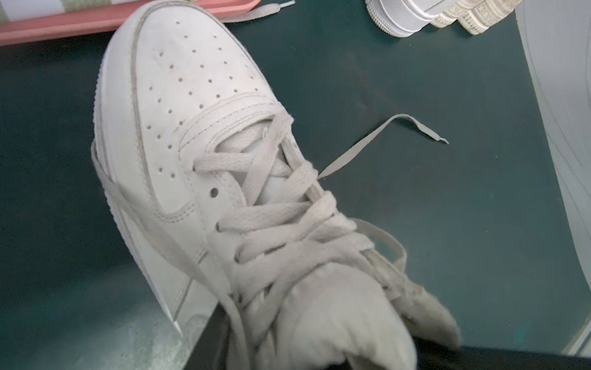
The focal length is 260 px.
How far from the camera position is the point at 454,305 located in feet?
0.935

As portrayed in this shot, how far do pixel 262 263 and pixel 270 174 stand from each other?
0.109ft

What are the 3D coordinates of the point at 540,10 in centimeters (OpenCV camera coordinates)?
(40.3, -27.2, 46.0)

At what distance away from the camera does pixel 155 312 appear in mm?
146

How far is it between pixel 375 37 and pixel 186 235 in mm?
256

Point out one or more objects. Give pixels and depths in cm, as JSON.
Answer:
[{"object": "pink plastic tray", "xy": [78, 22], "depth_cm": 12.7}]

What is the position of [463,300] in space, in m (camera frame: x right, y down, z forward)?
(0.167, 0.108, 0.293)

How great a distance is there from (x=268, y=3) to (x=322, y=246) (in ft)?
0.635

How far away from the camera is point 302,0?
21.8 cm

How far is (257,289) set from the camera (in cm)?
8.1

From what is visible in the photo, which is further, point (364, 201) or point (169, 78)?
point (364, 201)

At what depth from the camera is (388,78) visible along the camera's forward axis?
266mm

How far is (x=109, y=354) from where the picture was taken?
133mm

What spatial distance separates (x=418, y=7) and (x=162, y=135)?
252 mm

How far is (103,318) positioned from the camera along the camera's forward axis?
0.436ft

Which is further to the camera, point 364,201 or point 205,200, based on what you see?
point 364,201

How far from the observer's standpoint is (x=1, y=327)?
0.112m

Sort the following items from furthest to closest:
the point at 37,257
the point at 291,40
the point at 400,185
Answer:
1. the point at 400,185
2. the point at 291,40
3. the point at 37,257
